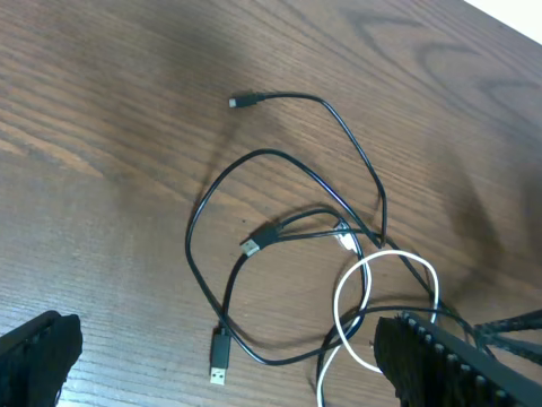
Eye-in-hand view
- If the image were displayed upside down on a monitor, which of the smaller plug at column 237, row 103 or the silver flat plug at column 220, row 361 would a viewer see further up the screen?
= the silver flat plug
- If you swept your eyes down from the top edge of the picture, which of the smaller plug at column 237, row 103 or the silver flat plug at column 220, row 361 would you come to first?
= the smaller plug
